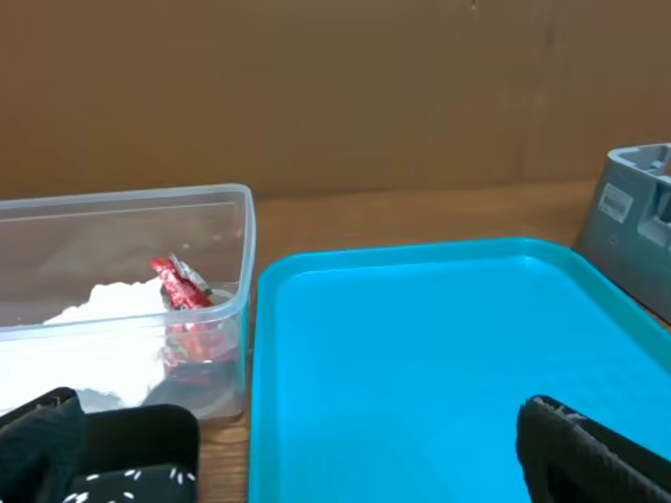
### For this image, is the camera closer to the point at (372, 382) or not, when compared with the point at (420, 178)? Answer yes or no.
yes

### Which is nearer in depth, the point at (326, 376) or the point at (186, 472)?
point at (186, 472)

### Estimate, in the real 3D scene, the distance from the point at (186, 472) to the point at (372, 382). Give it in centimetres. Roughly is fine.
14

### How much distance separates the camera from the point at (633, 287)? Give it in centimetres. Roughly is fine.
41

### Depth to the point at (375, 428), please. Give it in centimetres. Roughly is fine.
29

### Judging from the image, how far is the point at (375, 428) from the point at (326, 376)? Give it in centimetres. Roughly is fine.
6

